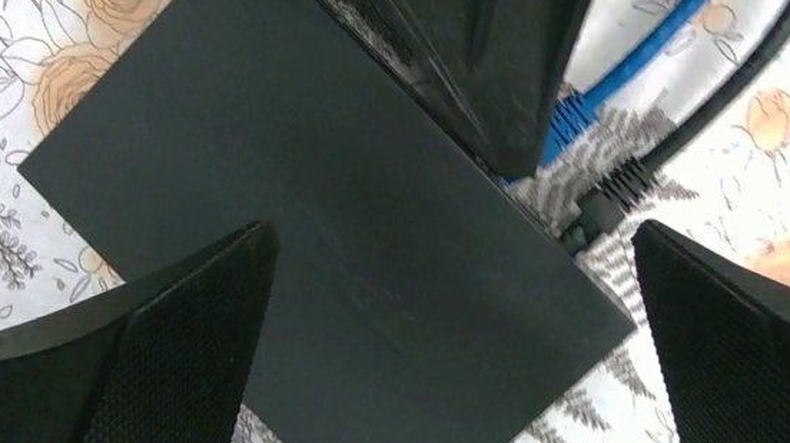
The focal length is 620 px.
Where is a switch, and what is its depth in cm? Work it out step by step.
Pixel: (315, 229)
Edges: (130, 45), (513, 437)
Size in the image = sqrt((513 - 130)^2 + (437 - 45)^2) = 548 px
Real size: about 15.7 cm
Depth = focal length * real size / size in the image = 620 * 15.7 / 548 = 17.8 cm
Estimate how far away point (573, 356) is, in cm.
17.5
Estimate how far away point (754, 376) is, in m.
0.087
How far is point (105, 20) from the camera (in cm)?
20.1
